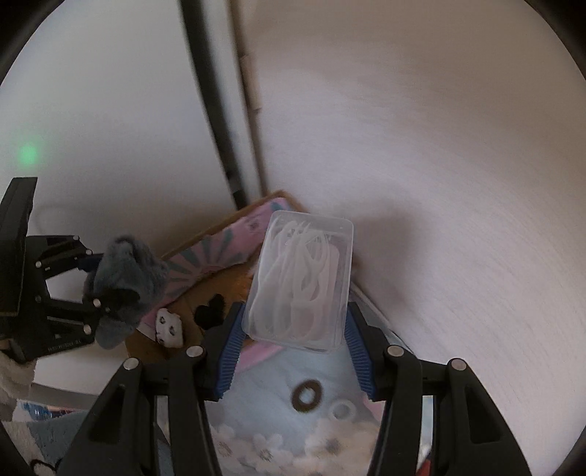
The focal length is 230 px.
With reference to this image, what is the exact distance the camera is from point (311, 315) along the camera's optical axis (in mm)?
118

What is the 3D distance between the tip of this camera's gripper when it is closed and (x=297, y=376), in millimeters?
221

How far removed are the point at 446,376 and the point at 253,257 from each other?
358mm

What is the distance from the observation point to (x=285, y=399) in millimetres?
271

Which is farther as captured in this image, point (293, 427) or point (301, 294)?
point (293, 427)

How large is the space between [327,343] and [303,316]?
2.0 cm

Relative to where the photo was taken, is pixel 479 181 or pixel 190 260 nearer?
pixel 479 181

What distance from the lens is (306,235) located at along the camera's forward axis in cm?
13.3

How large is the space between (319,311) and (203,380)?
7.2 cm

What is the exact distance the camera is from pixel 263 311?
0.119 metres

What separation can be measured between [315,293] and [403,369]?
0.066 metres

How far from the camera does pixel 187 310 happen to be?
1.140 feet

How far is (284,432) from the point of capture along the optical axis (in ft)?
0.791

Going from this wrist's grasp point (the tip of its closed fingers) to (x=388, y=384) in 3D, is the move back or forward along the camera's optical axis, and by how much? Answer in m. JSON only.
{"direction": "back", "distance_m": 0.065}

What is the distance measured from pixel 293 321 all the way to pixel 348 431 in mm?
267

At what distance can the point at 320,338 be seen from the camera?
0.373 ft

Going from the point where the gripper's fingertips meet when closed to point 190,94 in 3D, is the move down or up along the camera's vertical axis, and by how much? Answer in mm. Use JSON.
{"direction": "up", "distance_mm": 272}

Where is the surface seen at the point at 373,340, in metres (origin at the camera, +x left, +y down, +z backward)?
(-0.035, 0.040, -0.087)

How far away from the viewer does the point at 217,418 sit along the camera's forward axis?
0.829 feet

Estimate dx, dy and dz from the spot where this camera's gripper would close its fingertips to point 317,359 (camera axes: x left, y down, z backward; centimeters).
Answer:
(-3.8, 12.8, -17.2)

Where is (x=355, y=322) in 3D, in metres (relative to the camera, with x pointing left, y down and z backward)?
(-0.031, 0.037, -0.103)

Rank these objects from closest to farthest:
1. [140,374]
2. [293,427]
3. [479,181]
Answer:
[140,374], [479,181], [293,427]

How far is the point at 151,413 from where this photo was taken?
52 mm

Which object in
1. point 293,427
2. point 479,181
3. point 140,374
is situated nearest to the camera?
point 140,374

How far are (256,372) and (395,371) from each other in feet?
0.929

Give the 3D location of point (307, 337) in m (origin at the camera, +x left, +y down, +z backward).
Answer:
(-0.009, 0.049, -0.114)

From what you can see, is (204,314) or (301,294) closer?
(301,294)
